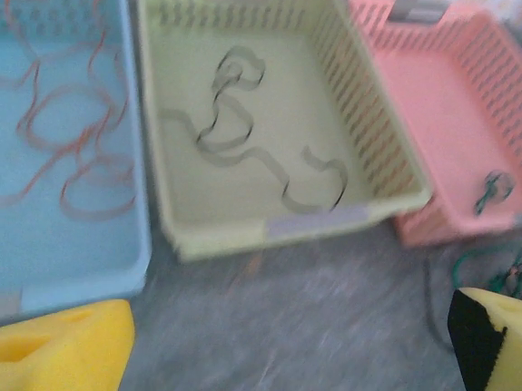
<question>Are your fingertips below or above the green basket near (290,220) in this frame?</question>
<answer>below</answer>
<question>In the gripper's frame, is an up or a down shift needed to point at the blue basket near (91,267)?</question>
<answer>down</answer>
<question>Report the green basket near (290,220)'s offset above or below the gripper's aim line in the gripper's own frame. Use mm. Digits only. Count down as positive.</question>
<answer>63</answer>
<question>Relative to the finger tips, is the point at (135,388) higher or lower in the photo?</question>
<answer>lower</answer>
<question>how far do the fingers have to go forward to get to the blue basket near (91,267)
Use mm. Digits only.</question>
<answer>144</answer>
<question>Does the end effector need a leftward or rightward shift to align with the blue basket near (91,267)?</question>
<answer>left</answer>
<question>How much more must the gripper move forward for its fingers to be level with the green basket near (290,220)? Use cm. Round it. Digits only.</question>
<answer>14</answer>
